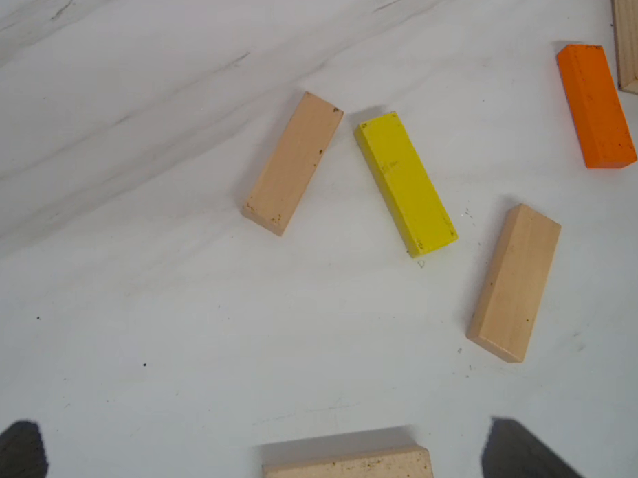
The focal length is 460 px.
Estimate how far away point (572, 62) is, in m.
0.342
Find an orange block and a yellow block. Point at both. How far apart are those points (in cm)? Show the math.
Orange block: at (582, 62), depth ≈ 34.1 cm
Yellow block: at (412, 199), depth ≈ 29.2 cm
Difference across the image ≈ 16.9 cm
Depth difference = 34.1 − 29.2 = 4.9 cm
Straight-line distance = √(difference across the image² + depth difference²) = √(16.9² + 4.9²) = 17.6 cm
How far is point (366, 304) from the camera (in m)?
0.282
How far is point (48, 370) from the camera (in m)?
0.253
